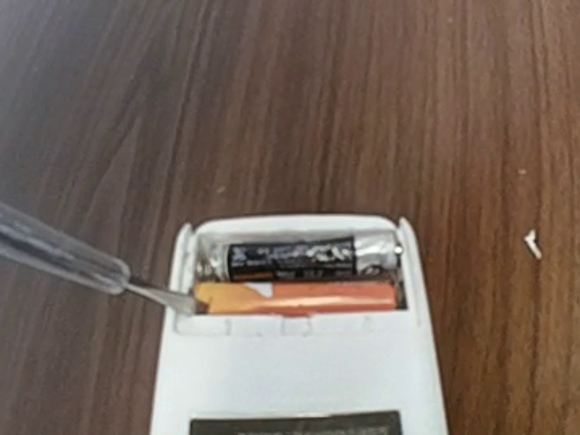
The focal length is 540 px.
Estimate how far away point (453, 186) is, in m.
0.133
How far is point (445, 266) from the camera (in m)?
0.124
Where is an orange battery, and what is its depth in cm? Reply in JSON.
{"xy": [293, 299], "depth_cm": 10.9}
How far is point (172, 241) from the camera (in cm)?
17.5
